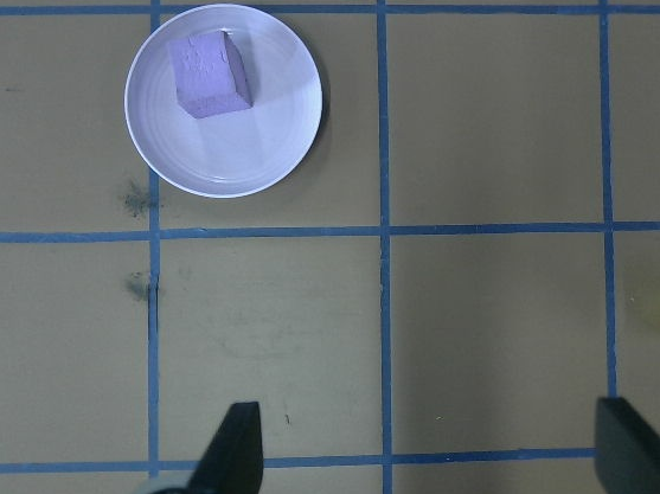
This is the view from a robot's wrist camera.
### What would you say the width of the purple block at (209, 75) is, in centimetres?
6.8 centimetres

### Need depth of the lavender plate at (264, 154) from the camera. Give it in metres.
0.576 metres

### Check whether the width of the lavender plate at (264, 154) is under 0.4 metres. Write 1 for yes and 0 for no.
1

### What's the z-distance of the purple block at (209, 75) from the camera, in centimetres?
51.9 centimetres

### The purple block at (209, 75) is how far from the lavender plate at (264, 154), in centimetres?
9.8 centimetres

